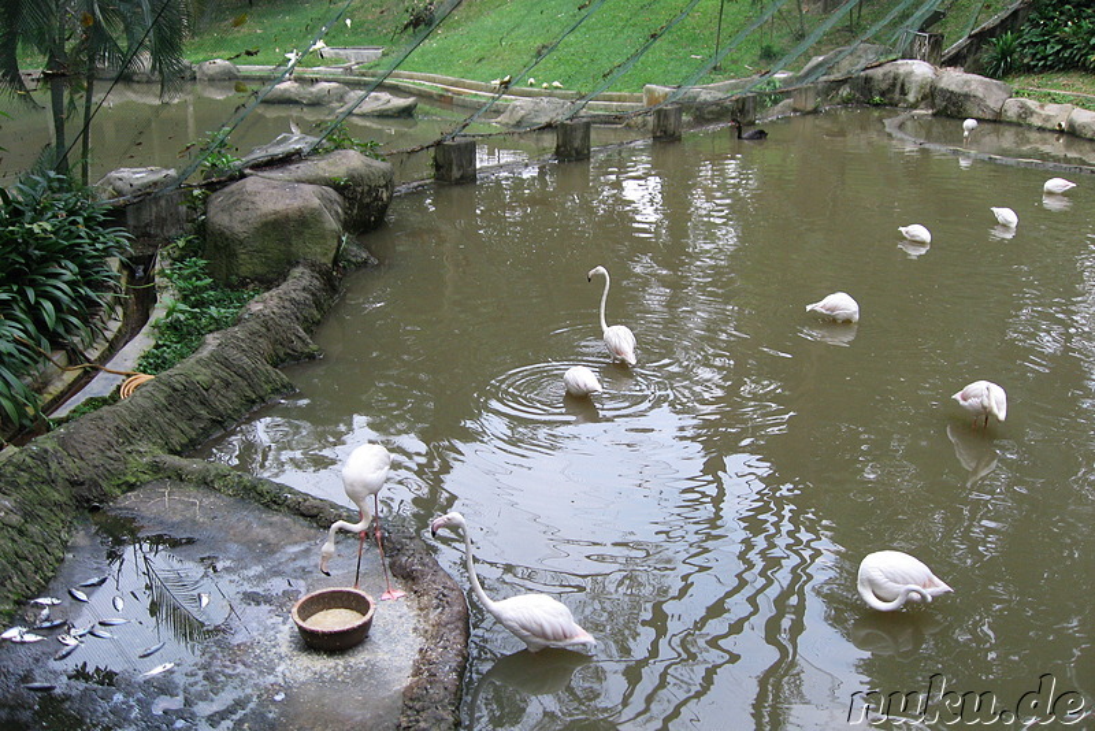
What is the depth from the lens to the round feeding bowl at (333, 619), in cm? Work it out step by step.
Edge pixels: (291, 617), (373, 617)
True size across the line of sight ≈ 36.1 cm
Size in the image = 373 - 291 = 82 px
Focal length ≈ 970 px
Distance from the camera = focal length × true size / size in the image = 970 × 36.1 / 82 = 427.0 cm
